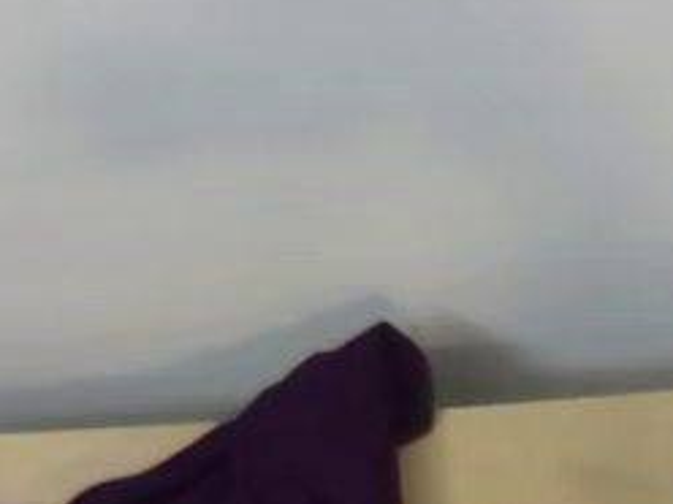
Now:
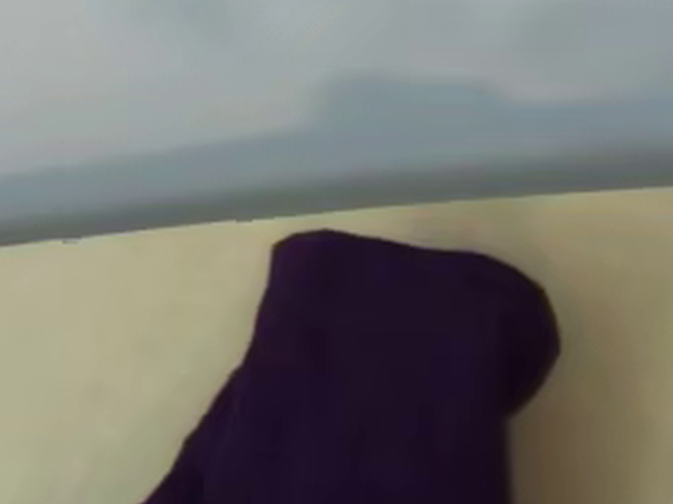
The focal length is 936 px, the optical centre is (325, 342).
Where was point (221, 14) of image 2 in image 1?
[205, 288]
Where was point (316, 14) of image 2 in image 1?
[266, 292]
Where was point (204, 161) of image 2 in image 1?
[177, 384]
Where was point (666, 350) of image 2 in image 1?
out of view
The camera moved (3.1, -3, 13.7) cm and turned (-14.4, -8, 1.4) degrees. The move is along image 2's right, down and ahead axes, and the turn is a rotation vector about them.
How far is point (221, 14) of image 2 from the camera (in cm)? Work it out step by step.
In image 1: (205, 288)
Lens distortion: too large to triangulate
Depth by eye ~ 25.0 cm
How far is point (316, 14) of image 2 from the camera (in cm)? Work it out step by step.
In image 1: (266, 292)
Lens distortion: too large to triangulate
Depth by eye ~ 25.0 cm
